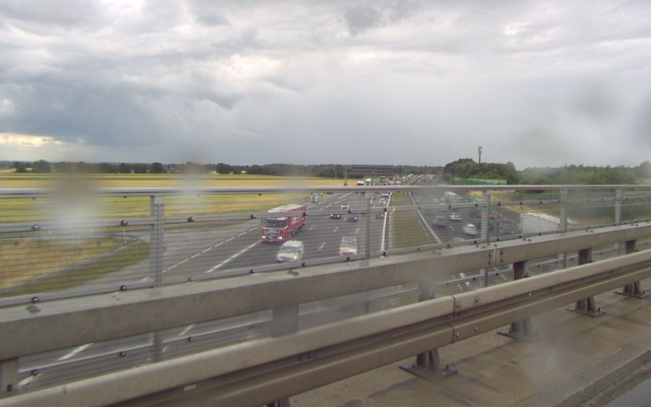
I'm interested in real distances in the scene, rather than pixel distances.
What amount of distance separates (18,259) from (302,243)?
2931 cm

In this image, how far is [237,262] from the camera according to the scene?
5003 cm

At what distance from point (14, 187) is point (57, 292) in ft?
127

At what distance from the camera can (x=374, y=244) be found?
15.8 feet

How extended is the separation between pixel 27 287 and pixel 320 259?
86.4 ft

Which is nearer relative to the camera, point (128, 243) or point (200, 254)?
point (200, 254)

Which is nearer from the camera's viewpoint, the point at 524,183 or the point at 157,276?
the point at 524,183

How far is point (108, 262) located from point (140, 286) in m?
12.4

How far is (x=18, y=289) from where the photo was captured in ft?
126

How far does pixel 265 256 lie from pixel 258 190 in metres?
50.4

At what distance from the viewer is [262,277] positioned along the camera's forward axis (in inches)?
1500

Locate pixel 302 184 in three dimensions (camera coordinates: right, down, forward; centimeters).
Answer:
(-18, -15, 424)

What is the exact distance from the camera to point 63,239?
62.9 meters

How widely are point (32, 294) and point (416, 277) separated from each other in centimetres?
2805

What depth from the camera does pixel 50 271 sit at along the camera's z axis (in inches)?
1770

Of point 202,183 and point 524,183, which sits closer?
point 202,183

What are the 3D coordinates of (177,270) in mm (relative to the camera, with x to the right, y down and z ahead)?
(-12632, 5459, 45124)

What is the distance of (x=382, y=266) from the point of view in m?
51.2

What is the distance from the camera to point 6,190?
2.90 metres

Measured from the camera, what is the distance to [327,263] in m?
51.2

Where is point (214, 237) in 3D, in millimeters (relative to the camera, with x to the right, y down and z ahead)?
(-767, 227, 3650)

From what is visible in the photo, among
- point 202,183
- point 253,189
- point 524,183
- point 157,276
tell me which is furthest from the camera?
point 157,276

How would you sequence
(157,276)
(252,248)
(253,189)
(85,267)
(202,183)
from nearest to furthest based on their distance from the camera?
(202,183) → (253,189) → (157,276) → (85,267) → (252,248)
